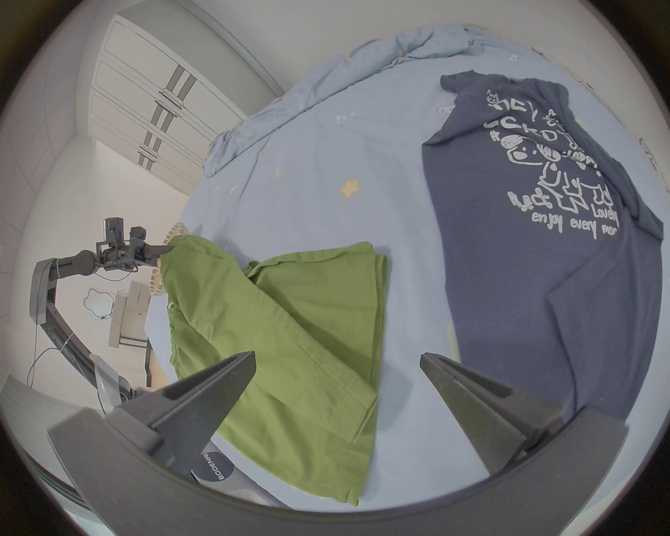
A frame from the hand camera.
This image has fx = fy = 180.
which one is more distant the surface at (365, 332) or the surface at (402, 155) The surface at (402, 155) is deeper.
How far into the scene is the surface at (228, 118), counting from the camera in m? Around 0.943 meters.
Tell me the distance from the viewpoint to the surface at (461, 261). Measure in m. The depth is 0.140 meters.
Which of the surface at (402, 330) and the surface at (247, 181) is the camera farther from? My answer is the surface at (247, 181).
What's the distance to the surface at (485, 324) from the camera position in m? Estimated at 0.112 meters.
